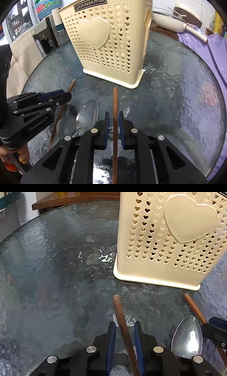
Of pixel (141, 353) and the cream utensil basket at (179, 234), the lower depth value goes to pixel (141, 353).
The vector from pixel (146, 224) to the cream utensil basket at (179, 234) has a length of 3.4 cm.
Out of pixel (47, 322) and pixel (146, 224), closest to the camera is pixel (146, 224).
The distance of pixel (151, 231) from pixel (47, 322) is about 14.7 cm.
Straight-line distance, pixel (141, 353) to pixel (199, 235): 12.0 cm.
